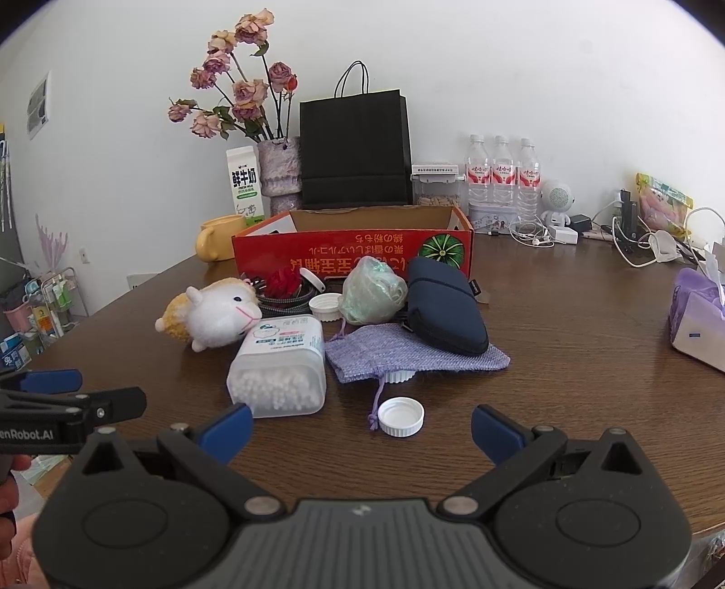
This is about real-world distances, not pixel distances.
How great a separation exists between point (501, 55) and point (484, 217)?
451mm

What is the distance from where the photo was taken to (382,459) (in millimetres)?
192

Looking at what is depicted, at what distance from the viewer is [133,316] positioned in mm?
420

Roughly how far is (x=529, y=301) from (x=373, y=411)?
0.263m

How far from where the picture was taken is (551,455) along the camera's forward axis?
0.071 meters

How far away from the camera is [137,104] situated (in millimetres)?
842

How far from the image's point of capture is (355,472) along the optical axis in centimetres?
18.5

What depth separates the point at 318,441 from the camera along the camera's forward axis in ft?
0.686

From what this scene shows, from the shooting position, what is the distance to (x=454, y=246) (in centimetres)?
40.0

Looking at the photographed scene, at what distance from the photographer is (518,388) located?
23.8cm

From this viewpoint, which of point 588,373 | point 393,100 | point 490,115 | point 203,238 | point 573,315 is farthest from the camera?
point 490,115

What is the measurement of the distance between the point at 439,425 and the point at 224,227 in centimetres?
56.1

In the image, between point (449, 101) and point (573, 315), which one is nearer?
point (573, 315)

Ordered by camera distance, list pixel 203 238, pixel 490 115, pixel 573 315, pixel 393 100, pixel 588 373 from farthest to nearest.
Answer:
pixel 490 115 > pixel 393 100 > pixel 203 238 > pixel 573 315 > pixel 588 373

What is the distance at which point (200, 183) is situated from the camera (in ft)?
3.091

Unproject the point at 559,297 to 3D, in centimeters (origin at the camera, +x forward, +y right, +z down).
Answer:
(37.7, 25.1, -3.8)

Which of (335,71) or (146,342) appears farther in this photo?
(335,71)

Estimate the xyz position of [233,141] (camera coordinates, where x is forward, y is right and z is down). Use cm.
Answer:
(85.1, -39.0, -56.1)

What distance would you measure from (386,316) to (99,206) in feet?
5.043

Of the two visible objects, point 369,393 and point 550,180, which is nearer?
point 369,393

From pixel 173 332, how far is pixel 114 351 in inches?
4.71

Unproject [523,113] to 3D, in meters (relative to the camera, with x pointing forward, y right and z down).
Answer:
(0.634, 0.393, -0.525)

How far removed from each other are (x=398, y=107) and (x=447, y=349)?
0.607 meters
